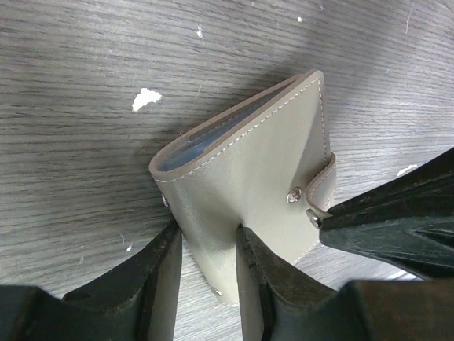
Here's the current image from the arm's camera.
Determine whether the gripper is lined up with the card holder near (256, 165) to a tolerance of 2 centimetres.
Nope.
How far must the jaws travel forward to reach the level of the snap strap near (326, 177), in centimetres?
2.6 centimetres.
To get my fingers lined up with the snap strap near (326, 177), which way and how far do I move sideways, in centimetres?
Right 5.7 centimetres.
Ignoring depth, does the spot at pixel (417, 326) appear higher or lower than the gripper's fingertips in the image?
Lower.
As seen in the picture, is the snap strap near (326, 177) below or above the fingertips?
Above.
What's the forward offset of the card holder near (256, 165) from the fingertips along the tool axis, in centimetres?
1.0 centimetres.
